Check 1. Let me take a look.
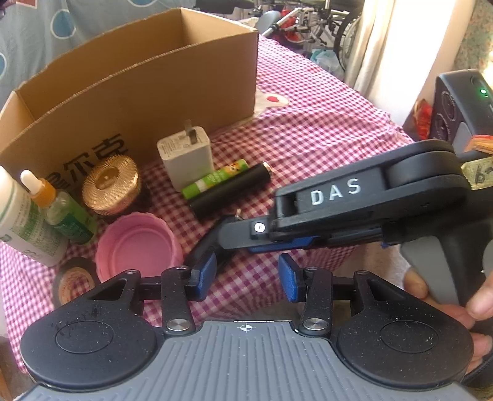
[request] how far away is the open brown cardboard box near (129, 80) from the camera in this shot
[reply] 5.7 inches
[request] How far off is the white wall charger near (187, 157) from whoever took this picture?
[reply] 6.9 inches
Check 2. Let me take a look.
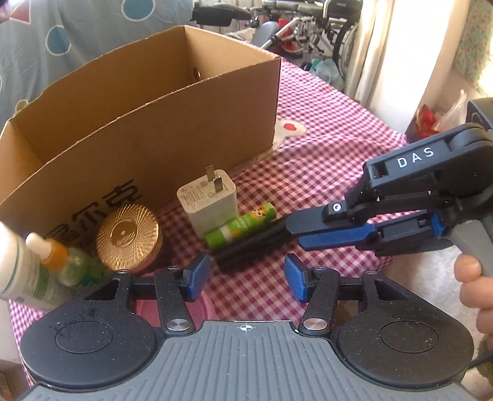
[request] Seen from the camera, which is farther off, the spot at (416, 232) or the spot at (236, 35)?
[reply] the spot at (236, 35)
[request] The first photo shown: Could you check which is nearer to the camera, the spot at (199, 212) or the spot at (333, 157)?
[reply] the spot at (199, 212)
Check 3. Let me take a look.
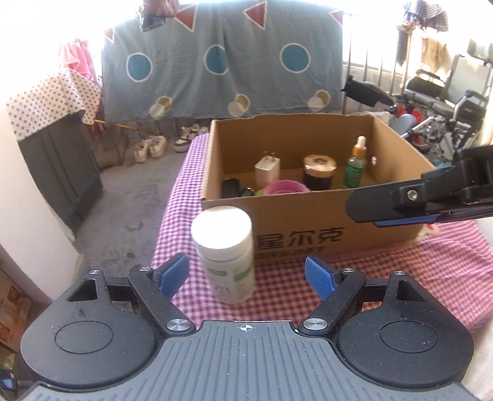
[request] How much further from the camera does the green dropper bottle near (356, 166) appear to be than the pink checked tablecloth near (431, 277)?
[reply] 4.9 inches
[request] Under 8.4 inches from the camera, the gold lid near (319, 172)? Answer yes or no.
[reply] no
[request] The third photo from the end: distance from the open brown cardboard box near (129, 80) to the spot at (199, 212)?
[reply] 4.7 inches
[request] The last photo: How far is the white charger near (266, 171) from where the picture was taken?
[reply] 14.1 inches
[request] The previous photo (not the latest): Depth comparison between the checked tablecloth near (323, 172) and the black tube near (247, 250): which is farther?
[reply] the checked tablecloth
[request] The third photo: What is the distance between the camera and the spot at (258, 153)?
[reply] 15.8 inches
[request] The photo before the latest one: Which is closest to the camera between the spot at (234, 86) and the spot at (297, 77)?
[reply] the spot at (234, 86)
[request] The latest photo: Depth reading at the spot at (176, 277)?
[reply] 4.4 inches
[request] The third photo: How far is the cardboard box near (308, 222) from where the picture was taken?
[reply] 9.1 inches
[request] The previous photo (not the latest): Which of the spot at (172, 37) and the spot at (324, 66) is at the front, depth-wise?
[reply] the spot at (172, 37)
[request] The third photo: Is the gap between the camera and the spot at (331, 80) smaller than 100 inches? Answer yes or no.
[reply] yes
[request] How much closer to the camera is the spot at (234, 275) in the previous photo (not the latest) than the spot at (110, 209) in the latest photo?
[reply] 35.2 inches
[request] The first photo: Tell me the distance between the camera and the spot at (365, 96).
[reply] 39.9 inches
